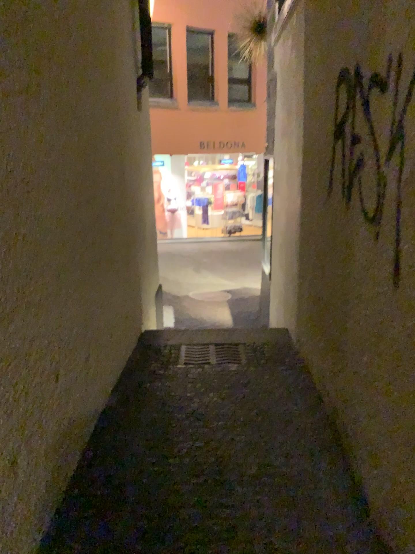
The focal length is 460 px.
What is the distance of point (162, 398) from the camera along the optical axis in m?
2.91

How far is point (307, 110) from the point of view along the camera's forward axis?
2842 millimetres

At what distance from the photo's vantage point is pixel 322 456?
2266 millimetres

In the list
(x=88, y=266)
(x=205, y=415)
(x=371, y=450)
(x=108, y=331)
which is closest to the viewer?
(x=371, y=450)

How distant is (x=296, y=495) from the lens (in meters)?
2.01

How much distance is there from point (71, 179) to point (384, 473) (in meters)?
1.82

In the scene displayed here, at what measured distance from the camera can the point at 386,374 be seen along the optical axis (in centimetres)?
163

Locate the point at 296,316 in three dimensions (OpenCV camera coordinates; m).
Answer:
(0.74, 0.37, 3.80)

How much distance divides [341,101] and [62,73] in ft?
4.21

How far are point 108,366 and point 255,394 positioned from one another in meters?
0.95

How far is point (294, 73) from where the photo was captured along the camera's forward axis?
354 cm

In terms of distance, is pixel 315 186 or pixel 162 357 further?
pixel 162 357

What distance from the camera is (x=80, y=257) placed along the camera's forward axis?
236 centimetres

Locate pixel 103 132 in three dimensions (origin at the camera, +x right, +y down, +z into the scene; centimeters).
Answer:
(-64, -86, 287)

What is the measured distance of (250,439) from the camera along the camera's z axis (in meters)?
2.44

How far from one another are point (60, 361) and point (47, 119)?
1037 mm

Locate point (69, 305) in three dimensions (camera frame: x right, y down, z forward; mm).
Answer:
(-650, 162, 2178)

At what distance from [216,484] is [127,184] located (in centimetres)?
230

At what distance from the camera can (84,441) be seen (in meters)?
2.36

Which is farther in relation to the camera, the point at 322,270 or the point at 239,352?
the point at 239,352

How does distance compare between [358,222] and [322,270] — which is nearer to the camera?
[358,222]

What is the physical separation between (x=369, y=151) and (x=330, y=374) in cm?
124

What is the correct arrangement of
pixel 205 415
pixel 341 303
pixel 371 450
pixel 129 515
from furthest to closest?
pixel 205 415
pixel 341 303
pixel 129 515
pixel 371 450
